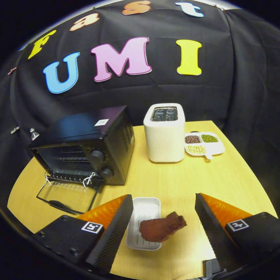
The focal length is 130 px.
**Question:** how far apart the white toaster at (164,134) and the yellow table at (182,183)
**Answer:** 16.4 cm

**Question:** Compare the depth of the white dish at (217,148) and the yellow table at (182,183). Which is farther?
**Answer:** The white dish

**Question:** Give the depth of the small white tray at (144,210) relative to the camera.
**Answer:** 25.1 cm

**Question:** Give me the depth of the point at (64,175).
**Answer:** 36.9 cm

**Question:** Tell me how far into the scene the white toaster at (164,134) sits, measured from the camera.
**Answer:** 34.9 cm

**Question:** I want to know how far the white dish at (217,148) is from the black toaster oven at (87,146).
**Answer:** 40.5 cm

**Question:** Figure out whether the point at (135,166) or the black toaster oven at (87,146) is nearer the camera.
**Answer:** The black toaster oven at (87,146)

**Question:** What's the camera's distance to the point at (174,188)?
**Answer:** 30.7 cm

